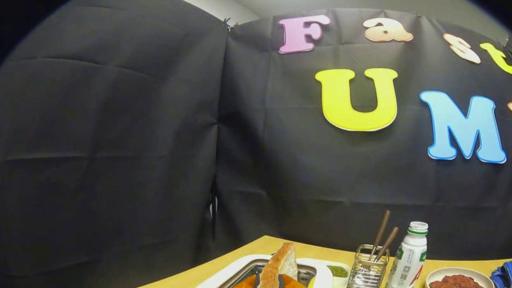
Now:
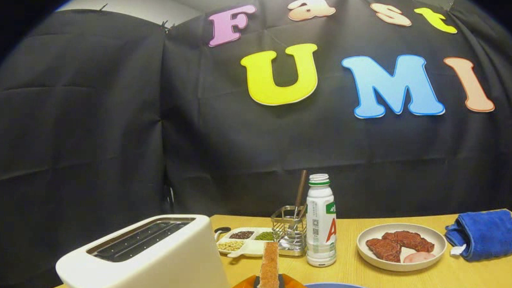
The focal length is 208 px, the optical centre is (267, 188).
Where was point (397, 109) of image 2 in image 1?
[467, 153]
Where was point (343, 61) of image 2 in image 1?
[421, 94]
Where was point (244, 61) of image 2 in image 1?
[319, 76]
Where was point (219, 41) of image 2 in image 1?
[290, 49]
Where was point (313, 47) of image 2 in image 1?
[394, 74]
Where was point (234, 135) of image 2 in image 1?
[303, 155]
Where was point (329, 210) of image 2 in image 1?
[421, 258]
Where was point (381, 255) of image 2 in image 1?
out of view
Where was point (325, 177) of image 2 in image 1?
[424, 228]
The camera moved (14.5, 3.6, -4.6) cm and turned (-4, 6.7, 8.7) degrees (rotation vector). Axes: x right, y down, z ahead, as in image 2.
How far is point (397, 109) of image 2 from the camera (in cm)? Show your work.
Same point in image 1: (467, 153)
Lens distortion: too large to triangulate
Depth ≈ 54.7 cm
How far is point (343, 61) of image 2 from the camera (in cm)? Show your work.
Same point in image 1: (421, 94)
Lens distortion: too large to triangulate
Depth ≈ 58.1 cm
